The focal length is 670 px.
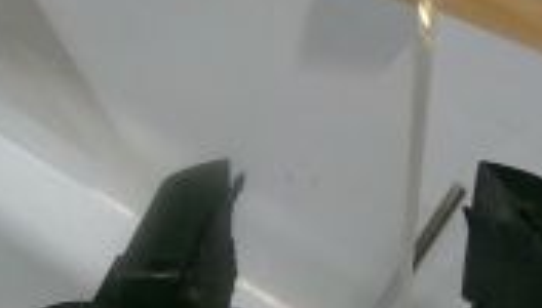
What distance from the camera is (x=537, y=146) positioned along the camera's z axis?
0.991 ft

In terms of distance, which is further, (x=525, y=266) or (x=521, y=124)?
(x=521, y=124)

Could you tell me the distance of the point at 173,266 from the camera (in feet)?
0.248

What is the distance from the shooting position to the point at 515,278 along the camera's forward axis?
0.289 feet

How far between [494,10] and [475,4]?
0.038ft

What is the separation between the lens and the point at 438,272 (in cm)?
25.4

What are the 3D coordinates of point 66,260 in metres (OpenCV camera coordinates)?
(-0.078, 0.041, 0.255)

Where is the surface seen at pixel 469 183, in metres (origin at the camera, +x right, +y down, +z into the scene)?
(0.086, 0.013, 0.286)

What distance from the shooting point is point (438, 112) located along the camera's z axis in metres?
0.316

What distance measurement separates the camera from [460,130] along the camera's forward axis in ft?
1.009

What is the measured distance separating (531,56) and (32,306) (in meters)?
0.268

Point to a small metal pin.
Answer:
[404, 269]

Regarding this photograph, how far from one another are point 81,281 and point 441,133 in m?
0.170

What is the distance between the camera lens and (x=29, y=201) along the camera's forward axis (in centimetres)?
27.4

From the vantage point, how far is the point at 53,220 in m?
0.268

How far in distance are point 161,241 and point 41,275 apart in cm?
18.8
